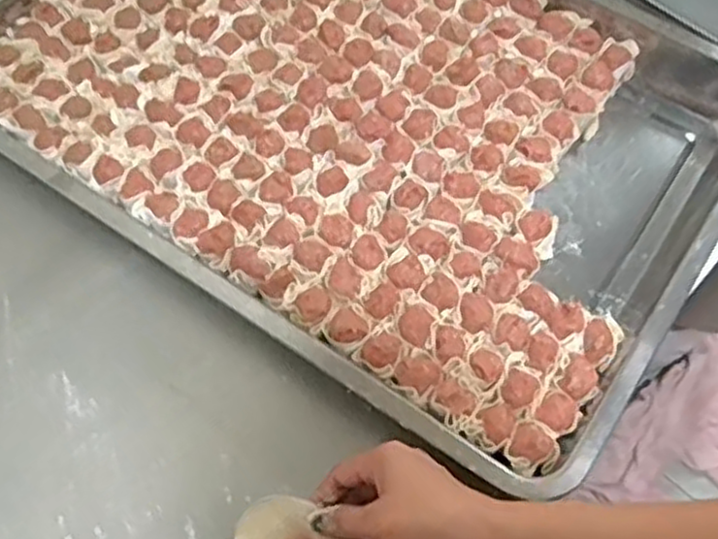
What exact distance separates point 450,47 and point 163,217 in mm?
269

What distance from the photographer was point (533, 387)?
495 mm

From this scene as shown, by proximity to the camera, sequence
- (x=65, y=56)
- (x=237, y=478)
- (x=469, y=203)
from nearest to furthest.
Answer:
(x=237, y=478) → (x=469, y=203) → (x=65, y=56)

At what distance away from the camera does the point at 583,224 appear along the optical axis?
583mm

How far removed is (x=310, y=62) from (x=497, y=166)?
176mm

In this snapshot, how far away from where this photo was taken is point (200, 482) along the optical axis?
0.511 metres

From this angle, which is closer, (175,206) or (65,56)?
(175,206)

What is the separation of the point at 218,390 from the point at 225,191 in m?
0.147

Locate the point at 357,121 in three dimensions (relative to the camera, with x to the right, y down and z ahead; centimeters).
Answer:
(-0.1, -11.6, 59.6)

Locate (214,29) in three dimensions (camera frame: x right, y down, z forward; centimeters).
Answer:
(-11.9, -20.0, 63.3)

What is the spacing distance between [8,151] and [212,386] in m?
0.238

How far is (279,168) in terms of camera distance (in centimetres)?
57.6

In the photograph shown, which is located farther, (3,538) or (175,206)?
(175,206)

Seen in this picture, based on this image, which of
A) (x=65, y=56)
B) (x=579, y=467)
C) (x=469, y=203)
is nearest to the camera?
(x=579, y=467)

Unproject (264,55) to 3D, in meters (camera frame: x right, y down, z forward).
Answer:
(-0.077, -0.176, 0.626)

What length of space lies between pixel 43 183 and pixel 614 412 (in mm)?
432

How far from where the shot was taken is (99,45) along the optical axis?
0.631 m

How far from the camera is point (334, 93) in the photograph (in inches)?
23.85

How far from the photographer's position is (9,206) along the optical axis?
57.3 centimetres

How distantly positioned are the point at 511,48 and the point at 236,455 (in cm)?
38.6

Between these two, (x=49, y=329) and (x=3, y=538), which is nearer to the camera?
(x=3, y=538)

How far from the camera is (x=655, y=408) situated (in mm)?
1286

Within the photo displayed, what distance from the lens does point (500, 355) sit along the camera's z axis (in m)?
0.510
